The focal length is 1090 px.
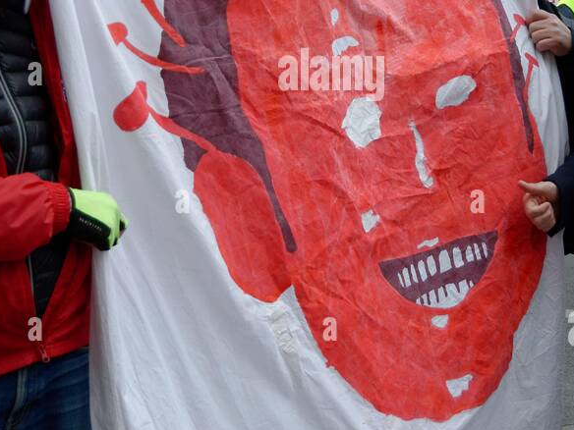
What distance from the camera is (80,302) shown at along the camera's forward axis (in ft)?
6.84

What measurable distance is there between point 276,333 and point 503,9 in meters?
1.10

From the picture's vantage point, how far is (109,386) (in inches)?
83.8

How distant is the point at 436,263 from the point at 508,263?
22 cm

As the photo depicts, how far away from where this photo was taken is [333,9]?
8.34ft

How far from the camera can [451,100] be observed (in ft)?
8.81

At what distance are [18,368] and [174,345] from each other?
1.09 ft

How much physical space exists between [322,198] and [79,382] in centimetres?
67

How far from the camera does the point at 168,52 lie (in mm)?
2311

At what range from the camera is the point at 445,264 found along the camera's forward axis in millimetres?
2608

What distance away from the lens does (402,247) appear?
2566 millimetres

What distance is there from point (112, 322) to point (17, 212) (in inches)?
13.7

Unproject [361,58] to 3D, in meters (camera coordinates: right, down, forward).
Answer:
(0.18, -0.37, 2.56)

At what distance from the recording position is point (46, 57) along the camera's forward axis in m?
2.05

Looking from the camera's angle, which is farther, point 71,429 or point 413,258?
point 413,258

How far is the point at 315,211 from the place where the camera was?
2441mm

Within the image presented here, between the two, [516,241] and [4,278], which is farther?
[516,241]

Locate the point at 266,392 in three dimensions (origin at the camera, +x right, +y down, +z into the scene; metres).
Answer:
(-0.04, 0.36, 2.31)

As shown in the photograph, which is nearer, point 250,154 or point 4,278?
point 4,278

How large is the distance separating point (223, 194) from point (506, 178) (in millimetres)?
785

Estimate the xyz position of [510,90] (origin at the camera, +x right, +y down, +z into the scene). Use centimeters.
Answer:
(57, -32, 276)

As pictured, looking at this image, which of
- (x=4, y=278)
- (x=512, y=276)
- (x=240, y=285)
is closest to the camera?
(x=4, y=278)

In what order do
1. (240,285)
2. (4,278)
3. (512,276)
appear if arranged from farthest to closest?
(512,276), (240,285), (4,278)
